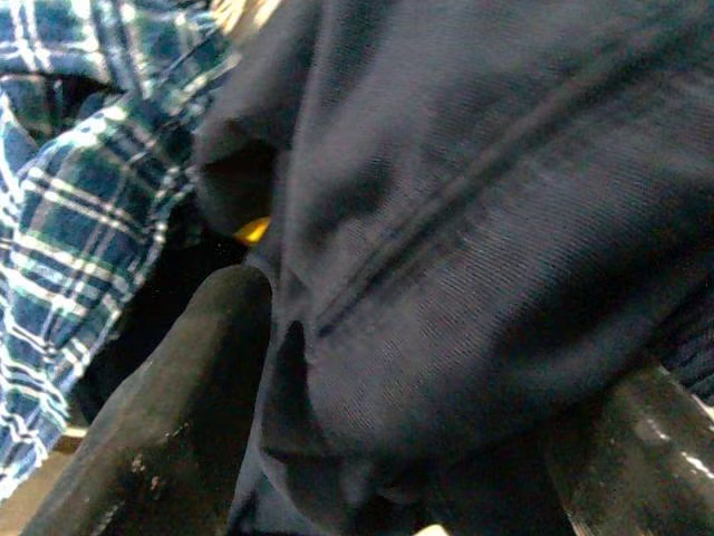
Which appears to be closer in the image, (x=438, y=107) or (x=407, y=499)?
(x=438, y=107)

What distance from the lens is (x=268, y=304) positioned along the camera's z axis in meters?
0.095

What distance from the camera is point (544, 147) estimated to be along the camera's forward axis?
6.0cm

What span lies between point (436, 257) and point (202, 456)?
0.044 meters

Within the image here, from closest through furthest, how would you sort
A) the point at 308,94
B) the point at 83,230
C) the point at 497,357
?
the point at 497,357 < the point at 308,94 < the point at 83,230

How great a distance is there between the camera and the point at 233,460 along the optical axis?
8.0 centimetres

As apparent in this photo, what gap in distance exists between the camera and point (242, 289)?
88 mm

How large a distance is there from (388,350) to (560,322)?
0.025 m

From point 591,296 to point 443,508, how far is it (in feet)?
0.223

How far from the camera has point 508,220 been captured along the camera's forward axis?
0.061m

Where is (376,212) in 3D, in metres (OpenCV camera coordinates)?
(0.002, -0.009, 0.074)

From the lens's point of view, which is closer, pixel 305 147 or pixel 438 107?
pixel 438 107

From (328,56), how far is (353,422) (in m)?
0.065

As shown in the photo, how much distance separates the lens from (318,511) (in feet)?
0.332

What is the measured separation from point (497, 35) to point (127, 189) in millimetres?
129

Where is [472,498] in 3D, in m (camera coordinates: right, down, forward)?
(0.024, 0.051, 0.101)

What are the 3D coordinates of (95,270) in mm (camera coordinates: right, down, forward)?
(-89, 0, 148)

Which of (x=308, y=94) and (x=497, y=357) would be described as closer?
(x=497, y=357)

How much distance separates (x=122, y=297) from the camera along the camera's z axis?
0.506ft

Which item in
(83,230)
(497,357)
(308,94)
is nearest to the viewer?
(497,357)

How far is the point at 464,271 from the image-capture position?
0.064m

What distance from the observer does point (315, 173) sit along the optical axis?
8.2cm

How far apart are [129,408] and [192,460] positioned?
0.011 meters
